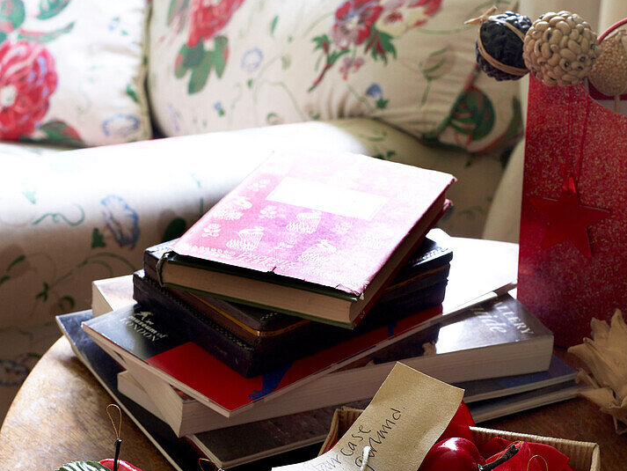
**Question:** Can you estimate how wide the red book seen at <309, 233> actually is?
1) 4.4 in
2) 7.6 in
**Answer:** 1

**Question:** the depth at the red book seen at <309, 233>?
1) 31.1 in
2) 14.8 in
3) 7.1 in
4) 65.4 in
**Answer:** 1

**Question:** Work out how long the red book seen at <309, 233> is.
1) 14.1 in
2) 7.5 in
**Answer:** 2

